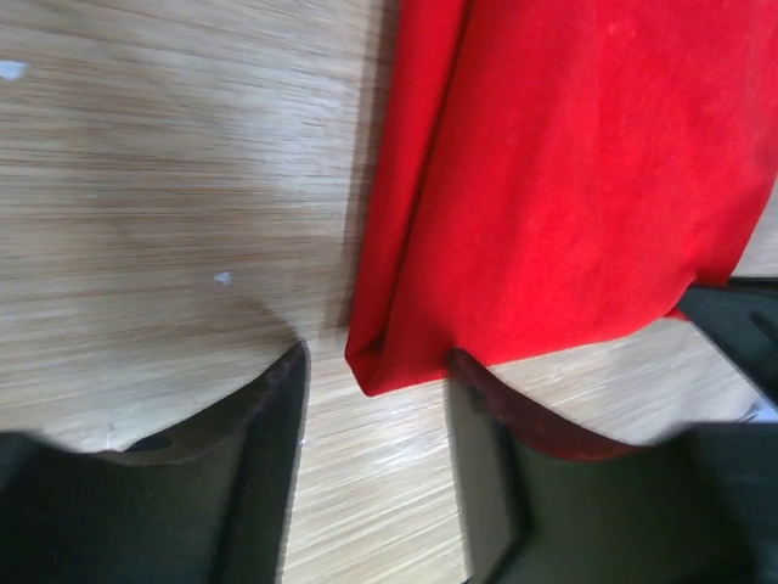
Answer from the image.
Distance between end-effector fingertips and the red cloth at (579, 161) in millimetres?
My estimate: 88 mm.
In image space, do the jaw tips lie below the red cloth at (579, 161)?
Yes.
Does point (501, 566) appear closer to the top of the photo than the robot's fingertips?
No.
